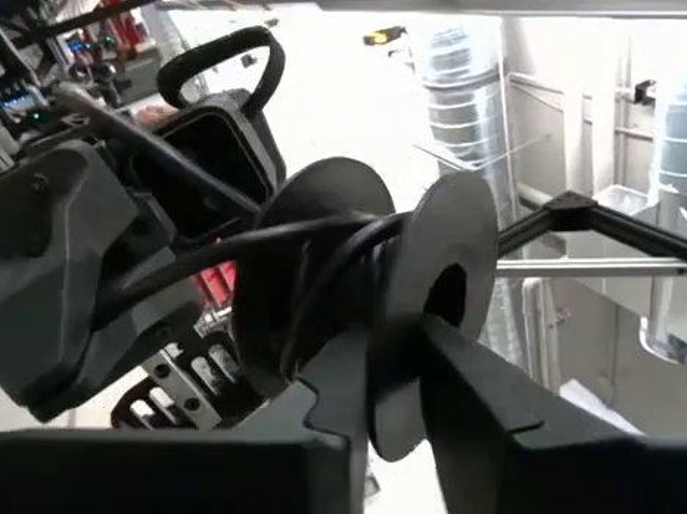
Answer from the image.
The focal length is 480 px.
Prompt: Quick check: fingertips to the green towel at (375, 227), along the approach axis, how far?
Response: I can't tell, because I don't see any green towel.

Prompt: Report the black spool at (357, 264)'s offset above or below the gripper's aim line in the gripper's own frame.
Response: 1.4cm up

